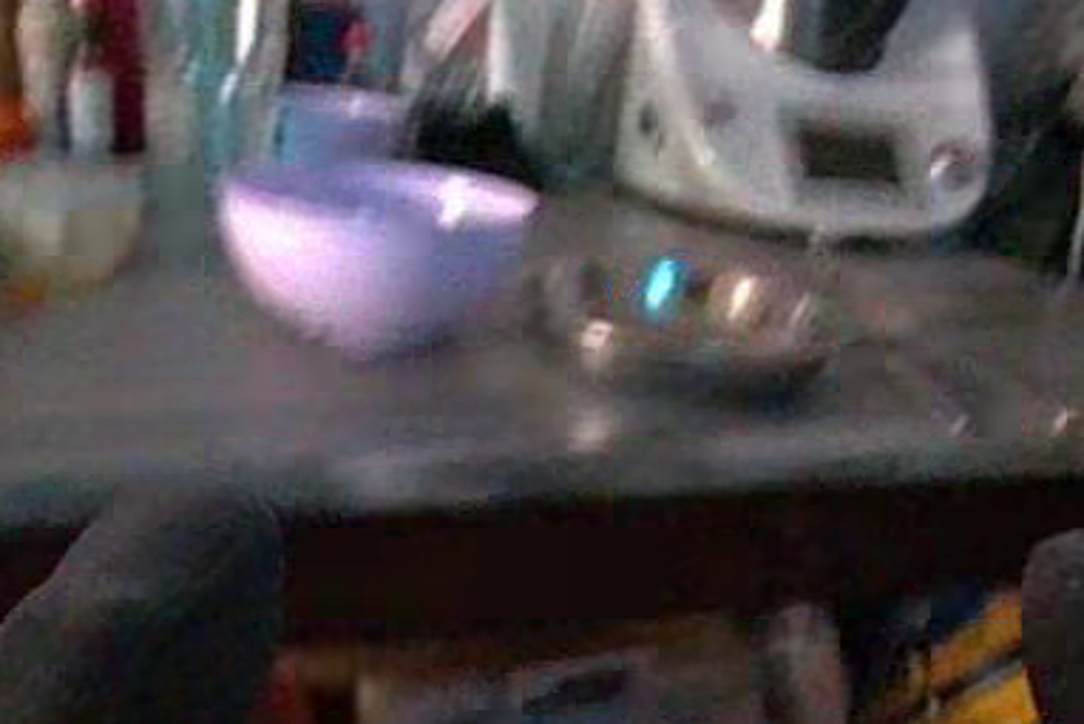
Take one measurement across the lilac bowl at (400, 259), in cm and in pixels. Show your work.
Real size ~ 12.3 cm
Edges: (231, 259), (517, 259)
Apparent size = 517 - 231 = 286 px
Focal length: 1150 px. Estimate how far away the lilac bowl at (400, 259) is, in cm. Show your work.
Depth = focal length * real size / apparent size = 1150 * 12.3 / 286 = 49.5 cm
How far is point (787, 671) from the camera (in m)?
1.111
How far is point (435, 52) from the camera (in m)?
0.970
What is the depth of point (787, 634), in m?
1.135
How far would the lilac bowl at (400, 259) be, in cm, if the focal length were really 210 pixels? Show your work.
Depth = focal length * real size / apparent size = 210 * 12.3 / 286 = 9.0 cm
